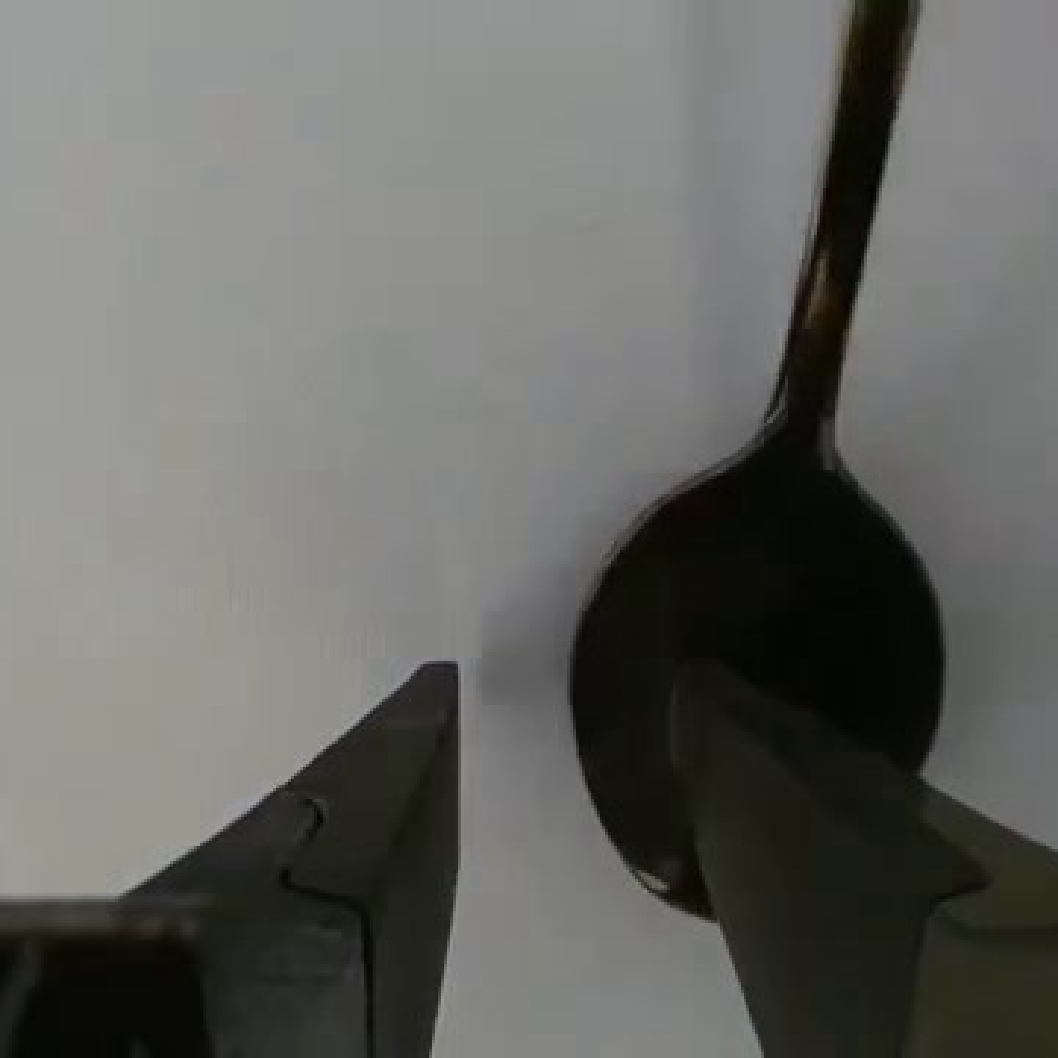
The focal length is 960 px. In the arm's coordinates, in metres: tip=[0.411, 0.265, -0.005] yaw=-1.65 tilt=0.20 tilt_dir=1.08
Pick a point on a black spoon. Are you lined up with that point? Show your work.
Black spoon: at (771, 589)
Where the gripper would land: (577, 705)
Gap right in the picture ≈ 0.020 m
Gap up in the picture ≈ 0.016 m
Picture right, in the arm's axes = (cos(yaw), sin(yaw)) = (cos(-1.65), sin(-1.65)) = (-0.079, -0.997)
Picture up, in the arm's axes = (-sin(yaw), cos(yaw)) = (0.997, -0.079)
Move = gap right · picture right + gap up · picture up = 0.020 · (-0.079, -0.997) + 0.016 · (0.997, -0.079) = (0.014, -0.021) m
Goal = tip + move = (0.411, 0.265) + (0.014, -0.021) = (0.425, 0.244) m
Distance to move = √(0.014² + (-0.021)²) = 0.025 m
Lined up (within 0.02 m)? 0.025 ≥ 0.02, so no
